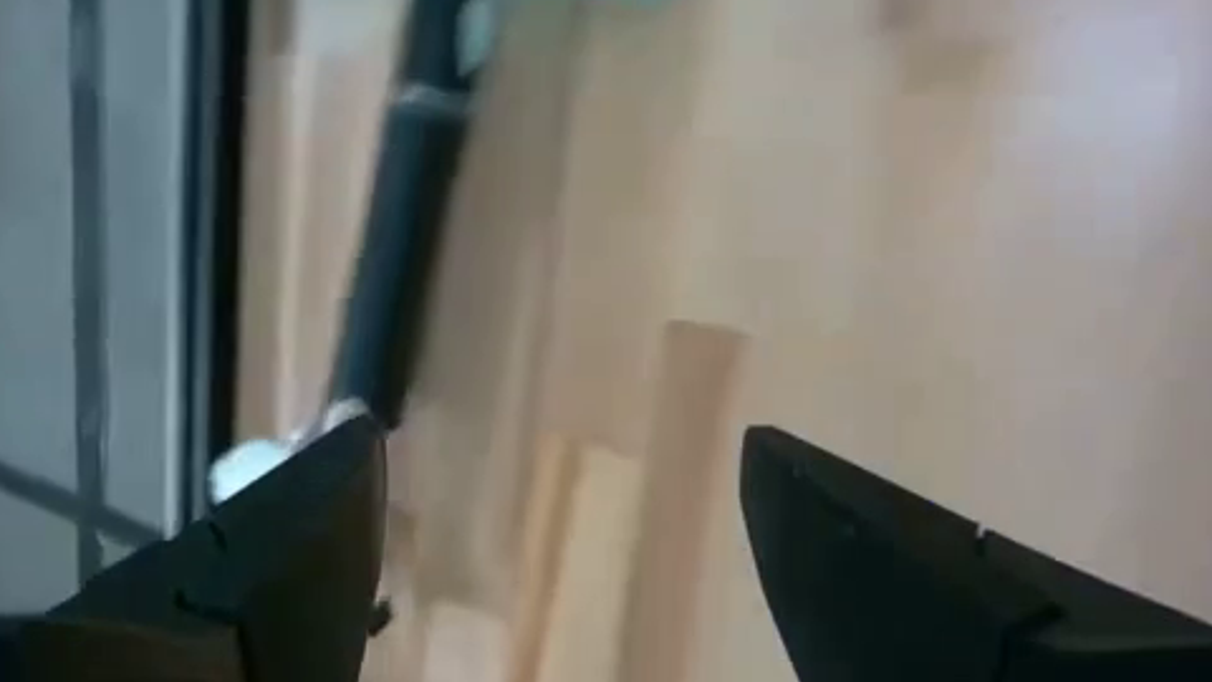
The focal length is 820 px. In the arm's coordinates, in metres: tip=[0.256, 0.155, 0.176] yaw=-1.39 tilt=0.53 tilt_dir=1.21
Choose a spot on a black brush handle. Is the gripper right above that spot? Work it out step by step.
Black brush handle: pixel (430, 97)
Spot straight below the gripper: (781, 326)
Gap right in the picture ≈ -0.116 m
Gap up in the picture ≈ 0.080 m
Picture right, in the arm's axes = (cos(yaw), sin(yaw)) = (cos(-1.39), sin(-1.39)) = (0.180, -0.984)
Picture up, in the arm's axes = (-sin(yaw), cos(yaw)) = (0.984, 0.180)
Move = gap right × picture right + gap up × picture up = -0.116 × (0.180, -0.984) + 0.080 × (0.984, 0.180) = (0.058, 0.129) m
Target = tip + move = (0.256, 0.155) + (0.058, 0.129) = (0.314, 0.284) m
Length of the move = √(0.058² + 0.129²) = 0.141 m
Lined up (within 0.02 m)? 0.141 ≥ 0.02, so no
